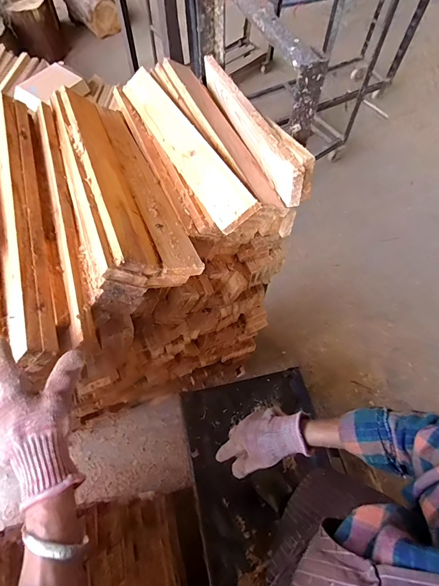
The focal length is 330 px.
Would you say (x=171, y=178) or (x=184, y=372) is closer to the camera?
(x=171, y=178)

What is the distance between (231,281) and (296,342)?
154.5 centimetres

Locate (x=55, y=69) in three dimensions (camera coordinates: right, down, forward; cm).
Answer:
(-107.1, -145.9, 214.6)

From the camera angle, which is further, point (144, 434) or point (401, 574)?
point (144, 434)

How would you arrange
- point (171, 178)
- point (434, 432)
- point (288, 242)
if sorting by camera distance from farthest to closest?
point (288, 242) → point (171, 178) → point (434, 432)

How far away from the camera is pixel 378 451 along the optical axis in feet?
1.369

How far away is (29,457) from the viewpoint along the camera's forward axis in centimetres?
30.3

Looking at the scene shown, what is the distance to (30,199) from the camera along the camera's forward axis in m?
0.523

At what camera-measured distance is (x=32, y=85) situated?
2.147 metres

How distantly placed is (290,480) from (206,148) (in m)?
1.099

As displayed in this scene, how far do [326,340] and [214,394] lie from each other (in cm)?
109.7

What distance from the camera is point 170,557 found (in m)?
1.324

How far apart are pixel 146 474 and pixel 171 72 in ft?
6.047

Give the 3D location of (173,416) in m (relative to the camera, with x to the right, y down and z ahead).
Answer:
(-0.260, 0.705, 1.871)

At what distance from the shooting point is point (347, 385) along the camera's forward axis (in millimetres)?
2045

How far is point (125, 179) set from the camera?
59.6 cm

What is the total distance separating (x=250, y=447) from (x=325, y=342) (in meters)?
1.746

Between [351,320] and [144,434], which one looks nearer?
[144,434]

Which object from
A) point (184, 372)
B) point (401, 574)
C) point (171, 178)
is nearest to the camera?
point (401, 574)

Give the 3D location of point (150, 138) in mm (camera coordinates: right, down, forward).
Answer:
(-152, -339, 720)

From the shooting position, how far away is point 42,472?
301 mm

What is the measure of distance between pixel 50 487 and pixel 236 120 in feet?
2.278

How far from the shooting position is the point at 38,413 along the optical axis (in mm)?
317
